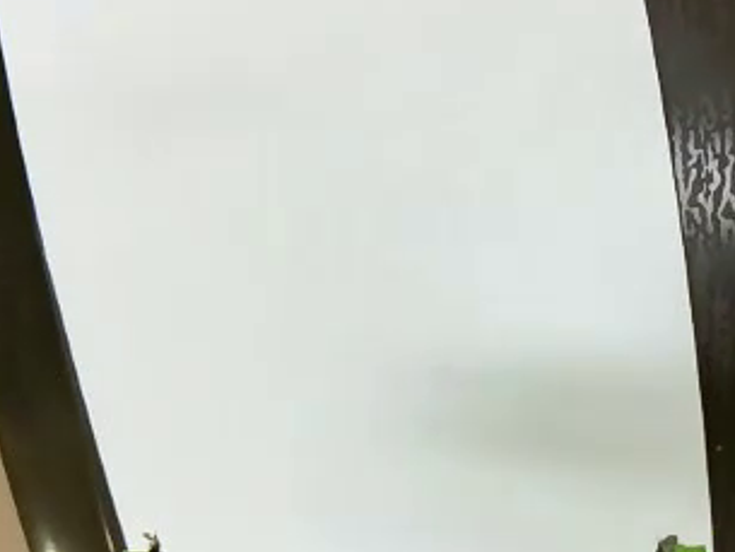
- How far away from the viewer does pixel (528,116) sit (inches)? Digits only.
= 7.3
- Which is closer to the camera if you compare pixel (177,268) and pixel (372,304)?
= pixel (372,304)
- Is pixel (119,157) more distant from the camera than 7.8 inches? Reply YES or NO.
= YES
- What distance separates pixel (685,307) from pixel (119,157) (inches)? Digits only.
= 6.8
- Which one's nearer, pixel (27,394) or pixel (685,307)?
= pixel (685,307)
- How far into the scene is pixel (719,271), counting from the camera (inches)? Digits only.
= 6.7
